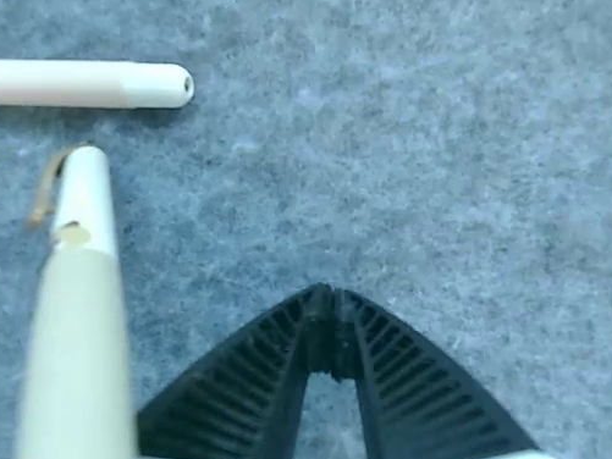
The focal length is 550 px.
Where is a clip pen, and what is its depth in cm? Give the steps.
Location: (10, 83)
Opposite edges: (77, 106), (79, 61)
Apparent size = sqrt((79 - 77)**2 + (106 - 61)**2) = 45 px
True size ~ 1.1 cm
Depth = focal length * true size / apparent size = 550 * 1.1 / 45 = 13.4 cm
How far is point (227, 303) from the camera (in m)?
0.14
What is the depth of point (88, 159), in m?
0.14
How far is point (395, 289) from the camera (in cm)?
13.3
